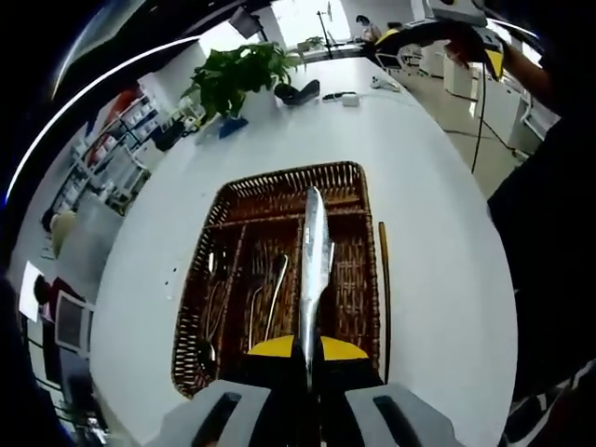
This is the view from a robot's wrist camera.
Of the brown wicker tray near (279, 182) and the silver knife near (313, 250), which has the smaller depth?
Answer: The silver knife is closer.
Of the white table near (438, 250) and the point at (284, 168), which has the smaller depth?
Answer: The white table near (438, 250) is closer.
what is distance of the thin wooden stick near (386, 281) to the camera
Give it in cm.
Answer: The camera is 23.0 centimeters from the thin wooden stick near (386, 281).
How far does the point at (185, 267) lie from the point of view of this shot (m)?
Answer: 0.331 meters from the camera.
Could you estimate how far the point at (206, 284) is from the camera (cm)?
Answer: Estimated at 28.0 centimeters.
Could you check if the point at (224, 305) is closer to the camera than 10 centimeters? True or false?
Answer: false
